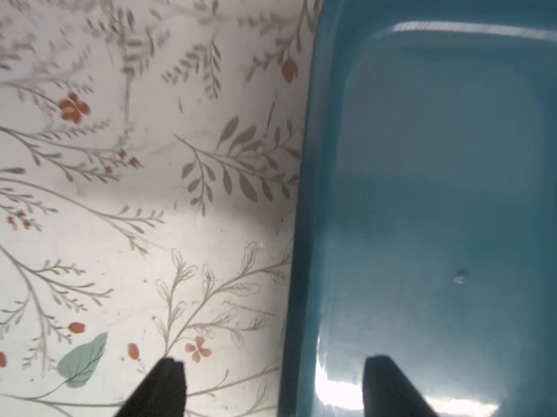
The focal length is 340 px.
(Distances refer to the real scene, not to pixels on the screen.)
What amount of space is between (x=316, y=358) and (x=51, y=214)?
14.8cm

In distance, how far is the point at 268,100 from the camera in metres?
0.161

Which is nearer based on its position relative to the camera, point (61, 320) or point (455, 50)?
point (455, 50)

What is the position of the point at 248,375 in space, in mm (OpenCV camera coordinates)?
(-15, 77, 176)

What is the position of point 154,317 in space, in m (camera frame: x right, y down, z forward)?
(-0.063, 0.051, 0.174)

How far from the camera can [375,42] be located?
0.151m

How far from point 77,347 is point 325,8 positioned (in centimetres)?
18.6

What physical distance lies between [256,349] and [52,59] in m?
0.168

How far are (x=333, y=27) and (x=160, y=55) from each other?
0.100 meters

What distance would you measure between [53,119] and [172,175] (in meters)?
0.065

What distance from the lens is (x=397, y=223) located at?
163mm

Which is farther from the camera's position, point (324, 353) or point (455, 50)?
point (324, 353)

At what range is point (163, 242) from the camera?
0.557 ft

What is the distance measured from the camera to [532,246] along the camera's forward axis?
6.28 inches

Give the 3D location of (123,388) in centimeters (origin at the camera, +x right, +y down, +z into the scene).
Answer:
(-7.9, 8.5, 17.9)

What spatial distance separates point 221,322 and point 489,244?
0.131 meters

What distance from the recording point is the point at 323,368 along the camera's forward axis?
17.4 centimetres

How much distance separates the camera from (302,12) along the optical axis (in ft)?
0.510

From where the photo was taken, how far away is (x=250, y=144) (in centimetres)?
16.3

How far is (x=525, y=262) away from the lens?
16.0 cm
